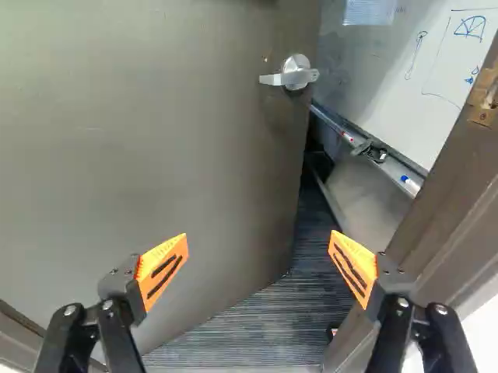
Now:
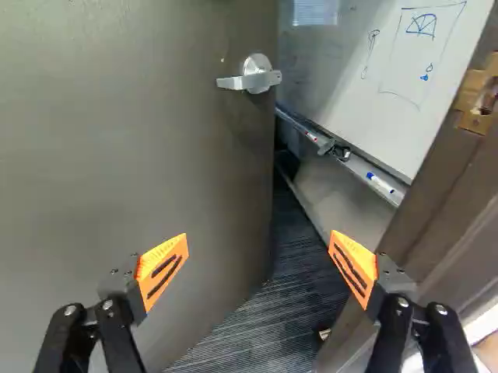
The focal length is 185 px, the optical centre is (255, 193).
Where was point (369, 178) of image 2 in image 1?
[404, 181]
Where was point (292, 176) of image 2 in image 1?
[325, 177]
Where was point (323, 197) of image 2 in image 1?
[354, 200]
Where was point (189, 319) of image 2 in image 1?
[212, 290]
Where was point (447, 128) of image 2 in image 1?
[461, 122]
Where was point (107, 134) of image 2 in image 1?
[171, 117]
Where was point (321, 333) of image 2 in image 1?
[333, 331]
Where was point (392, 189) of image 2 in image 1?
hidden
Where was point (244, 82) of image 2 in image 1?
[283, 79]
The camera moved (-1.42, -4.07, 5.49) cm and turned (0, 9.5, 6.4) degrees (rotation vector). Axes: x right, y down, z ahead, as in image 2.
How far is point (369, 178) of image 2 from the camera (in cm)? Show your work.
Same point in image 1: (404, 181)
Lens distortion: small
With the camera's turn undone = (404, 181) rotated by (0, -9.5, -6.4) degrees = (357, 169)
Parallax in x = 357 - 369 = -12 px
Pixels from centre = 357 - 255 = 102 px
Depth = (focal length * move right - pixels from centre * move ahead) / parallax = (185 * (-1.42) - 102 * 5.49) / (-12) = (-262.7 - 559.98) / (-12) = -822.68 / (-12) = 68.6 cm
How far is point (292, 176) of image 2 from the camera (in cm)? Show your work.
Same point in image 1: (325, 177)
Lens distortion: small
With the camera's turn undone = (325, 177) rotated by (0, -9.5, -6.4) degrees = (290, 172)
Parallax in y = 172 - 176 = -4 px, too small to triangulate
Depth ≈ 183.7 cm
